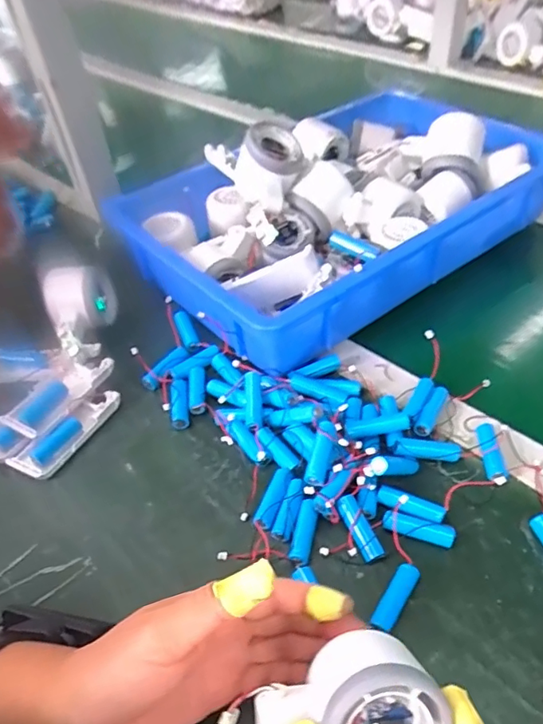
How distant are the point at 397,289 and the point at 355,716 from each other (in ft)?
1.315

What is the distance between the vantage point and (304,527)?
0.370 m

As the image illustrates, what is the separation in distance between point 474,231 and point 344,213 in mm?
127

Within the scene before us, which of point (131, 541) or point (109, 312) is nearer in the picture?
point (131, 541)

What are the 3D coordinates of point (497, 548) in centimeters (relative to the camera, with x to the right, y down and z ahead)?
(16.1, 13.4, 34.7)

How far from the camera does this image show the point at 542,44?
0.999m

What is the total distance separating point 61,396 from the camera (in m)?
0.479

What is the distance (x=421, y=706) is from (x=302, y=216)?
472 mm

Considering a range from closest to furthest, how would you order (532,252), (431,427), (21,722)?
(21,722), (431,427), (532,252)

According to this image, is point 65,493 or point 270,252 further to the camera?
point 270,252

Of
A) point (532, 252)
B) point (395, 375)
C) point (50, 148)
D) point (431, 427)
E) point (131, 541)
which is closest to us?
point (131, 541)

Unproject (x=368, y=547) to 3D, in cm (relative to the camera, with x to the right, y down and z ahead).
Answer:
(6.7, 12.8, 33.8)

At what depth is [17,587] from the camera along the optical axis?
36.3 cm

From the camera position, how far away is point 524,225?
0.640m

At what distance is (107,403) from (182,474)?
108 mm

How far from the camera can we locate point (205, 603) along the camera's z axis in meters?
0.225

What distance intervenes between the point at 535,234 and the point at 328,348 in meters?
0.320

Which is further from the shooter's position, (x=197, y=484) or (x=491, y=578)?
(x=197, y=484)

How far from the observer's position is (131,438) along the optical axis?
1.539 feet

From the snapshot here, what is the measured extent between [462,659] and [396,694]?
12.1 cm

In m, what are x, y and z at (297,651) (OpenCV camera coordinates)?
(0.015, 0.168, 0.276)

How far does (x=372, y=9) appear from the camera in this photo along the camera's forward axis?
1190mm

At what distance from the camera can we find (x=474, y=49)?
1.052 meters
